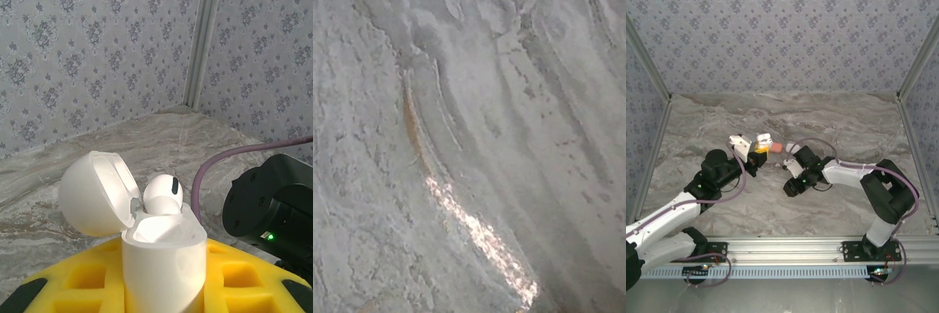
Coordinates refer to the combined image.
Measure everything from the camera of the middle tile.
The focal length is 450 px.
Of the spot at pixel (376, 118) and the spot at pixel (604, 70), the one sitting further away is the spot at pixel (376, 118).
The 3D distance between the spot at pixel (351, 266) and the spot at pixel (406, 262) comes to 1.9 centimetres.
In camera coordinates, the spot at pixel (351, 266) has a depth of 13.2 centimetres.
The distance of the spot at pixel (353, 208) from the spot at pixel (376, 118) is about 2.6 centimetres.
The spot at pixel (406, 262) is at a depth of 12.2 centimetres.
